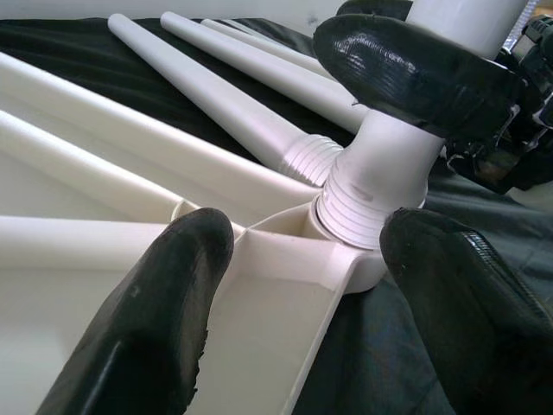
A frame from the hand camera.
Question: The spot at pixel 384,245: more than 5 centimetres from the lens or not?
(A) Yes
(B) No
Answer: (A) Yes

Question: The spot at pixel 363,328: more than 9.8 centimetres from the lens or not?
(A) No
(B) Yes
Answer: (B) Yes

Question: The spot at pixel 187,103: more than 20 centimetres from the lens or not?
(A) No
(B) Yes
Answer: (B) Yes

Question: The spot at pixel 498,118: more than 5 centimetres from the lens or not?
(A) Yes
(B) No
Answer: (A) Yes

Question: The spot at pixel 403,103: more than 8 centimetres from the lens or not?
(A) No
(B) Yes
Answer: (B) Yes

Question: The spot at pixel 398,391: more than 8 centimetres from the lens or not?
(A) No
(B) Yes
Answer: (B) Yes

